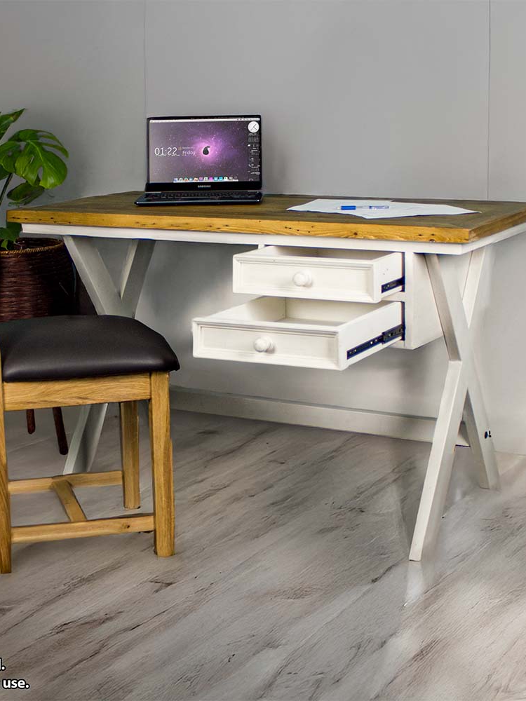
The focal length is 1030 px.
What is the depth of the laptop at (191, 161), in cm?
272.1
